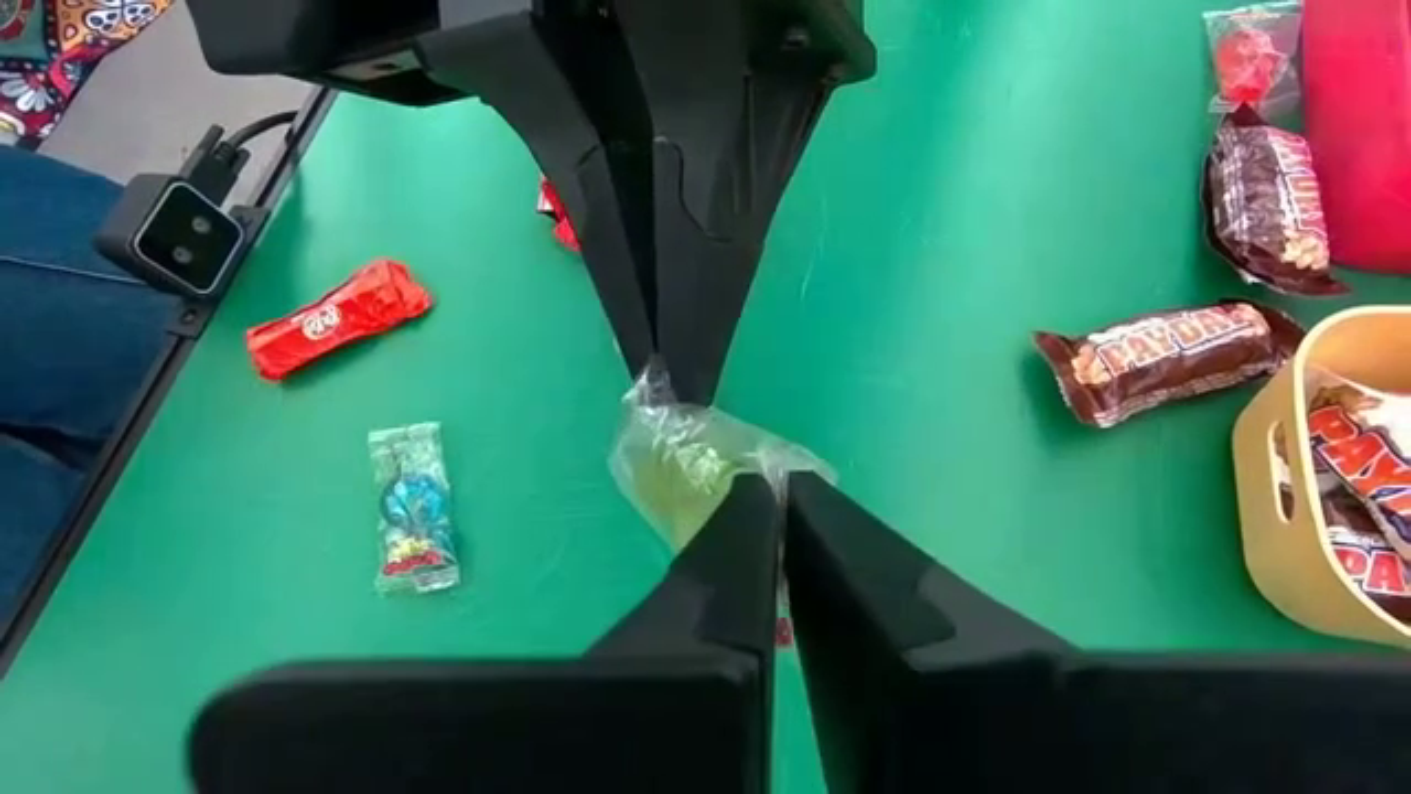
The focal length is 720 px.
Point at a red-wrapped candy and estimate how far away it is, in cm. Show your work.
Position in the image: (380, 298)
Endpoints: (252, 355), (412, 281)
Span in the image = sqrt((412 - 252)^2 + (355 - 281)^2) = 176 px
Actual span ≈ 8.1 cm
Distance = focal length * actual span / span in the image = 720 * 8.1 / 176 = 33.1 cm
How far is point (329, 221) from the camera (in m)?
0.385
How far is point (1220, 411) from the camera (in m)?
0.279
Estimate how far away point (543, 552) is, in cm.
29.6
